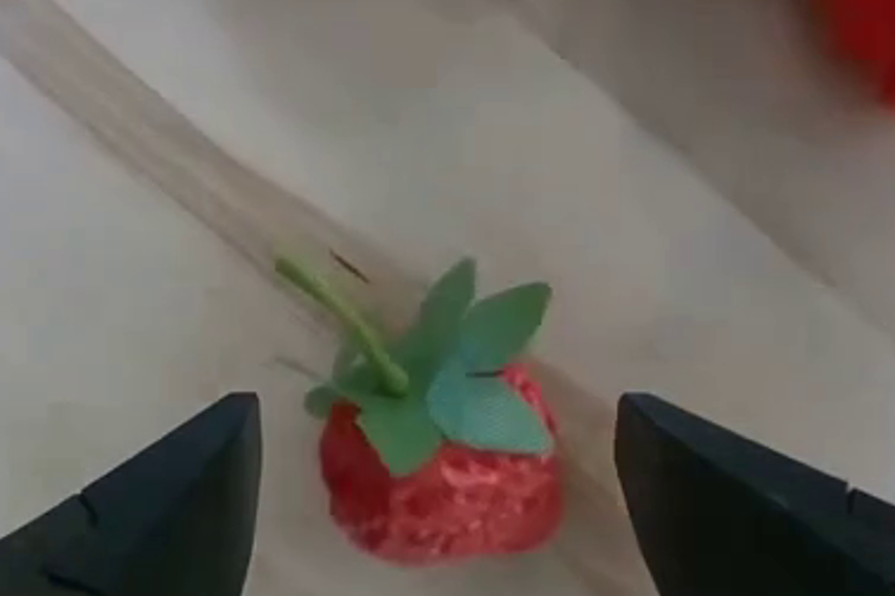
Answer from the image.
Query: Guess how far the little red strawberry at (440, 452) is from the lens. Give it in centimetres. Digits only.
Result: 9.2
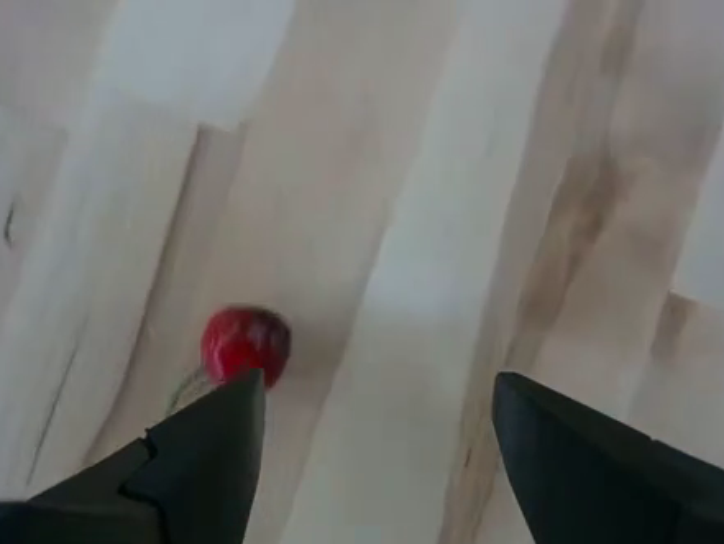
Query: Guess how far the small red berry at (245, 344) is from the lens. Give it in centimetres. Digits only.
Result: 13.2
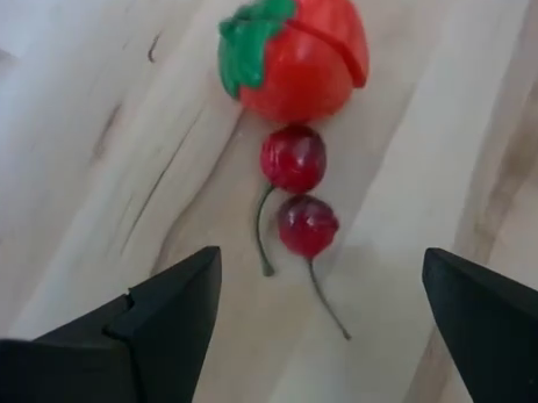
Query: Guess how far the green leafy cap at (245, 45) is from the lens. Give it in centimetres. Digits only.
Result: 10.5
